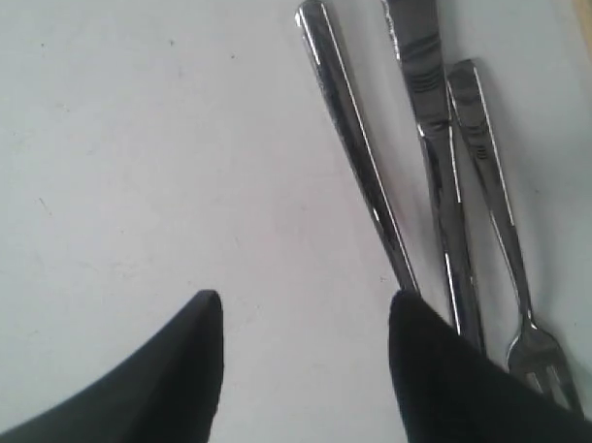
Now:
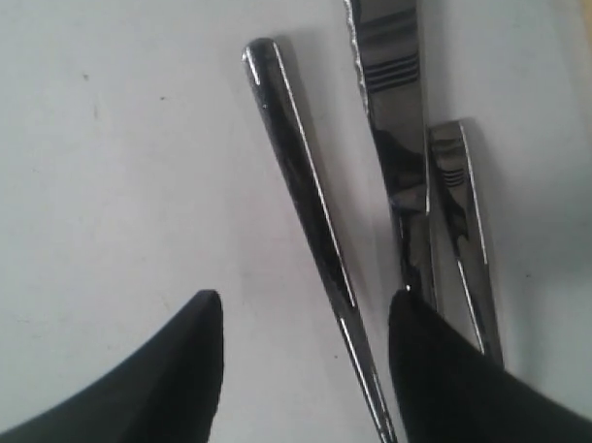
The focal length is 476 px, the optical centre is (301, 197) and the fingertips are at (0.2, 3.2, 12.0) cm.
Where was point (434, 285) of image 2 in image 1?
[460, 206]
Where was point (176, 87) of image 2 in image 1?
[241, 46]
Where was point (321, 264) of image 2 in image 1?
[365, 193]
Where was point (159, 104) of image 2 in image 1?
[228, 62]
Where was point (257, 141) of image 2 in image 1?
[309, 88]
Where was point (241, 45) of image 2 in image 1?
[294, 6]
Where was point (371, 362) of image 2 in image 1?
[411, 282]
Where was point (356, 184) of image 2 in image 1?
[391, 121]
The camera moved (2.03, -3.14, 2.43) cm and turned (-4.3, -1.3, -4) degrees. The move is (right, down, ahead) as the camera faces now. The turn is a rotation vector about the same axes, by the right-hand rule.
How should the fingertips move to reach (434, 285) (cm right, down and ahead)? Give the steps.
Same point in image 1: (460, 206)
Lens distortion: small
Corrected for the turn = (460, 206) rotated by (4.3, 1.3, 4) degrees = (472, 182)
Parallax in y = 182 − 285 = -103 px
Pixels from centre = 182 − 197 = -15 px
Depth = (focal length × move down − pixels from centre × move ahead) ÷ parallax = (476 × (-3.14) − (-15) × 2.43) ÷ (-103) = (-1494.64 − (-36.45)) ÷ (-103) = -1458.19 ÷ (-103) = 14.2 cm
Right of the camera = (x − centre x) × depth ÷ focal length = (434 − 301) × 14.2 ÷ 476 = 4.0 cm
Down from the camera = (y − centre y) × depth ÷ focal length = (285 − 197) × 14.2 ÷ 476 = 2.6 cm
Offset = (right, down, depth) − fingertips = (4.0, 2.6, 14.2) − (0.2, 3.2, 12.0) = (3.8, -0.6, 2.2) cm
Between the fingers? no
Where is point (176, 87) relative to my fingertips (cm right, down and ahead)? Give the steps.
Same point in image 1: (241, 46)
Lens distortion: small
Corrected for the turn = (241, 46) rotated by (4.3, 1.3, 4) degrees = (263, 3)
Parallax in x = 263 − 176 = 87 px
Pixels from centre = 263 − 301 = -38 px
Depth = (focal length × move right − pixels from centre × move ahead) ÷ parallax = (476 × 2.03 − (-38) × 2.43) ÷ 87 = (966.28 − (-92.34)) ÷ 87 = 1058.62 ÷ 87 = 12.2 cm
Right of the camera = (x − centre x) × depth ÷ focal length = (176 − 301) × 12.2 ÷ 476 = -3.2 cm
Down from the camera = (y − centre y) × depth ÷ focal length = (87 − 197) × 12.2 ÷ 476 = -2.8 cm
Offset = (right, down, depth) − fingertips = (-3.2, -2.8, 12.2) − (0.2, 3.2, 12.0) = (-3.4, -6.0, 0.2) cm
Between the fingers? no
